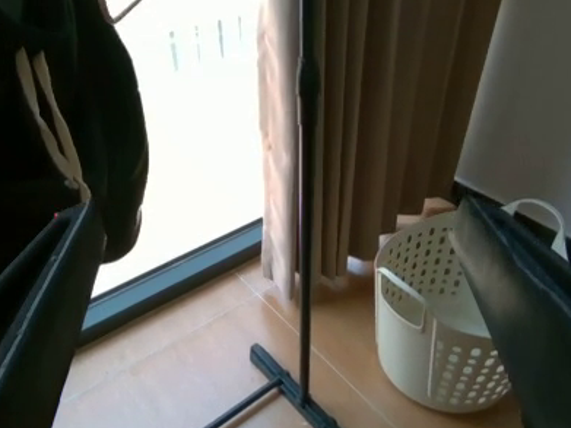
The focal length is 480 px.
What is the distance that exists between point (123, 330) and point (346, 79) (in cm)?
90.6

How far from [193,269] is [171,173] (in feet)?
0.984

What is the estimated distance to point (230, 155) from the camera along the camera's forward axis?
1448 mm

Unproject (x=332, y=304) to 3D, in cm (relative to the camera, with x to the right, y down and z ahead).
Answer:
(13.1, 26.7, 142.5)

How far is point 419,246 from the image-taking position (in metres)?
1.255

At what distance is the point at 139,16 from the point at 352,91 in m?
0.518

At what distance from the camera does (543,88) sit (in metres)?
1.438

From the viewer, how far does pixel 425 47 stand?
4.400ft

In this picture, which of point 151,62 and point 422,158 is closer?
point 151,62

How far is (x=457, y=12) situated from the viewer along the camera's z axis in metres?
1.352

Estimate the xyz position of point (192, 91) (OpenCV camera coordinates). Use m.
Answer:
(-0.252, -0.324, 1.265)

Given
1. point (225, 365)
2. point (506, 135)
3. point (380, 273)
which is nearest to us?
point (380, 273)

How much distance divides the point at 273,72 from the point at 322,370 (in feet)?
2.452

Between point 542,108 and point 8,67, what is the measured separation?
1458mm

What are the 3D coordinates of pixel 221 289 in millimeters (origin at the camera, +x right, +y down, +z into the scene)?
(-204, 234, 1462)

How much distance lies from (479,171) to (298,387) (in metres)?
0.997

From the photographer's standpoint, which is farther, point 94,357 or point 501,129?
point 501,129

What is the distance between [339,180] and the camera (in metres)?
1.265

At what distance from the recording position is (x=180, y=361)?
1260mm

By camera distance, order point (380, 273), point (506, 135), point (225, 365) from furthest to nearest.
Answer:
point (506, 135) → point (225, 365) → point (380, 273)

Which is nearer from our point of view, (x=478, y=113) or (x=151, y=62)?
(x=151, y=62)

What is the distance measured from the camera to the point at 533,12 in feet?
4.562

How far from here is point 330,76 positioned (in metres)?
1.100
